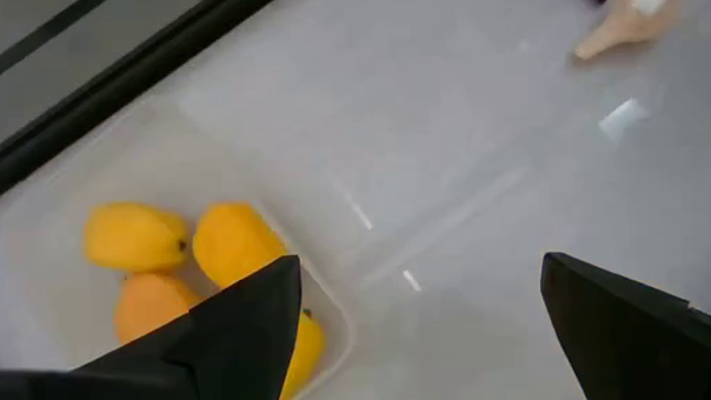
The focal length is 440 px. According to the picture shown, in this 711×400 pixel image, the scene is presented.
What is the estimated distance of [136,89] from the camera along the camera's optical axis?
13.33 inches

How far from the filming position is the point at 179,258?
27.0cm

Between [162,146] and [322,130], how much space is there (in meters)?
0.118

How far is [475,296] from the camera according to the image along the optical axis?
0.874 ft

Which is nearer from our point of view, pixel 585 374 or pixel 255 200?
pixel 585 374

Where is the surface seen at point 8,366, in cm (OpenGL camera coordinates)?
(-23.4, -11.3, -30.8)

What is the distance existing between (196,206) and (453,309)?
0.186 metres

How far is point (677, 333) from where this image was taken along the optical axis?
0.205 ft

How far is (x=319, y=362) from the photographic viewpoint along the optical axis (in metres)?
0.273

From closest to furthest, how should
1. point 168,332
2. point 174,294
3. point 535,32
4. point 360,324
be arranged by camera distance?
1. point 168,332
2. point 174,294
3. point 360,324
4. point 535,32

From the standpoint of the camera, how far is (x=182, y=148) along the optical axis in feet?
1.063

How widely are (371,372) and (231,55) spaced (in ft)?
0.805

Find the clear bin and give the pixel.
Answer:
(142, 178)

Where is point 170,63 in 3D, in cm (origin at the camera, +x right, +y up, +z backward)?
(-13.8, 10.2, -33.7)

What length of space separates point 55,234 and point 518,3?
36.9 cm

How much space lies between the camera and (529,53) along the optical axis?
0.977ft

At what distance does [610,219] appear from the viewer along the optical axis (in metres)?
0.264

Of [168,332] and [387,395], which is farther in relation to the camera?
[387,395]
